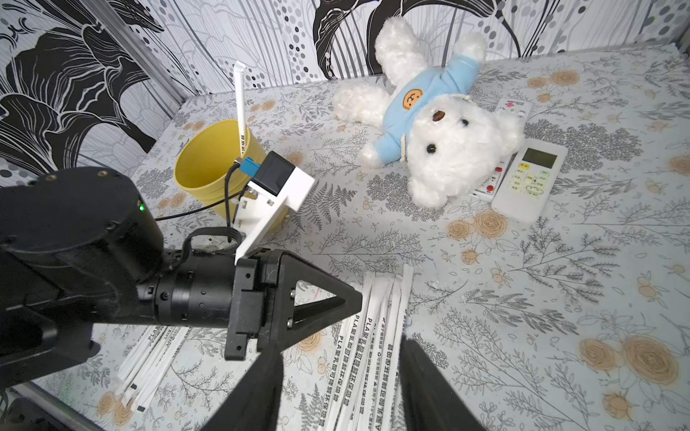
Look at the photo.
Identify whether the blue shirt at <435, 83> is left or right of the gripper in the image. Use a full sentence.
To grasp the blue shirt at <435, 83>, the jaws have to slide right.

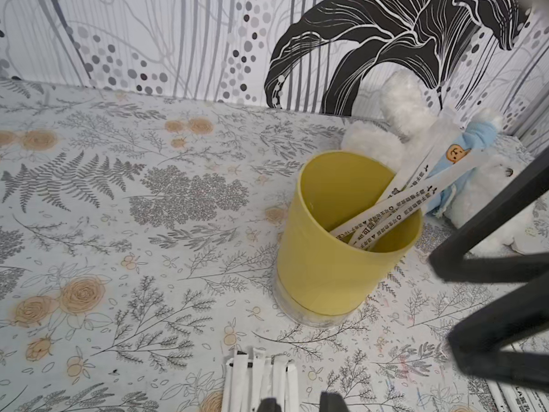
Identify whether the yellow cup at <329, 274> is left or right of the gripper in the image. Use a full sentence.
To grasp the yellow cup at <329, 274>, the jaws have to slide right.

